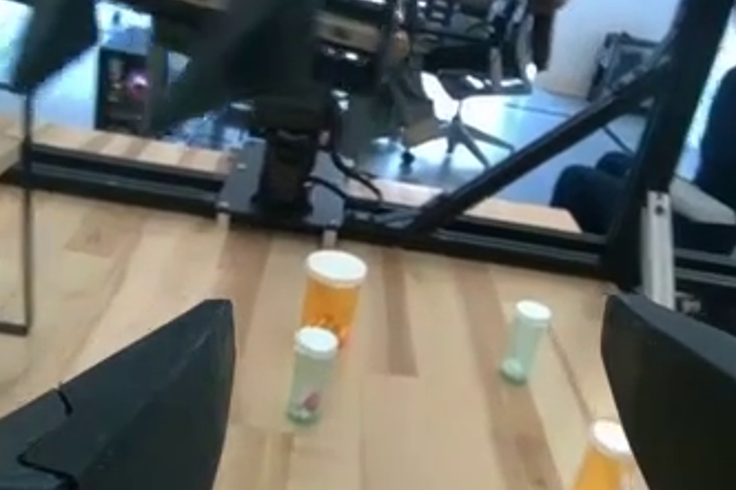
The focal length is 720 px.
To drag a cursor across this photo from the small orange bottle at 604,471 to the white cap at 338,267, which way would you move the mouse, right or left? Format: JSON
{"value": "left"}

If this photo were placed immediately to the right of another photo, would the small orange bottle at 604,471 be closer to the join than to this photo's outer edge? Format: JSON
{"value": "no"}

